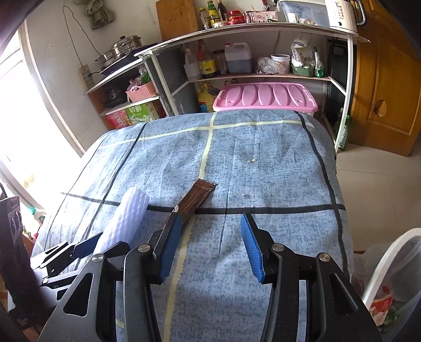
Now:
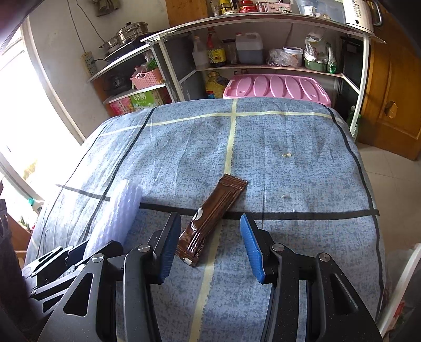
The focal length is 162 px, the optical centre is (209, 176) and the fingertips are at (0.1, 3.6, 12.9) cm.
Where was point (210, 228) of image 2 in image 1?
[183, 221]
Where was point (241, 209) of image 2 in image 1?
[209, 205]
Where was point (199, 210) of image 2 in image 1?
[176, 207]
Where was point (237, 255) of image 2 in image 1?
[204, 242]
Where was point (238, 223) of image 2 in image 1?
[206, 217]
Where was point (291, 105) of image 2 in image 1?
[263, 115]
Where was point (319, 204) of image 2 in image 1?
[276, 200]
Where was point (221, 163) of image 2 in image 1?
[197, 170]
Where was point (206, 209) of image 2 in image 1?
[181, 206]
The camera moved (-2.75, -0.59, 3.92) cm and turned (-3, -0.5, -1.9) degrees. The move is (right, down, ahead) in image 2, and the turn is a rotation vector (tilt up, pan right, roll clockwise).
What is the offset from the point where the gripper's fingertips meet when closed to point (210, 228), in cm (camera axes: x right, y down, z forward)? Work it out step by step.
Same point in image 1: (183, 221)
Lens distortion: small
Corrected for the turn = (183, 221) rotated by (3, 0.5, 1.9) degrees = (183, 211)
Shift in x = 183 − 210 = -27 px
Pixels from centre = 183 − 209 = -26 px
Depth = (focal length × move right − pixels from centre × move ahead) ÷ shift = (162 × (-2.75) − (-26) × 3.92) ÷ (-27) = (-445.5 − (-101.92)) ÷ (-27) = -343.58 ÷ (-27) = 12.7 cm
Right of the camera = (x − centre x) × depth ÷ focal length = (210 − 209) × 12.7 ÷ 162 = 0.1 cm
Down from the camera = (y − centre y) × depth ÷ focal length = (228 − 176) × 12.7 ÷ 162 = 4.1 cm
Offset = (right, down, depth) − fingertips = (0.1, 4.1, 12.7) − (0.1, 3.6, 12.9) = (0.0, 0.5, -0.2) cm
If I closed now, would that point be between the fingertips? yes
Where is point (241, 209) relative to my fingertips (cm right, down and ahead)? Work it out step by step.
Same point in image 1: (209, 205)
Lens distortion: small
Corrected for the turn = (209, 205) rotated by (3, 0.5, 1.9) degrees = (210, 196)
Shift in x = 210 − 241 = -31 px
Pixels from centre = 210 − 209 = 1 px
Depth = (focal length × move right − pixels from centre × move ahead) ÷ shift = (162 × (-2.75) − 1 × 3.92) ÷ (-31) = (-445.5 − 3.92) ÷ (-31) = -449.42 ÷ (-31) = 14.5 cm
Right of the camera = (x − centre x) × depth ÷ focal length = (241 − 209) × 14.5 ÷ 162 = 2.9 cm
Down from the camera = (y − centre y) × depth ÷ focal length = (209 − 176) × 14.5 ÷ 162 = 3.0 cm
Offset = (right, down, depth) − fingertips = (2.9, 3.0, 14.5) − (0.1, 3.6, 12.9) = (2.8, -0.6, 1.6) cm
If I closed now, would that point be between the fingertips? no
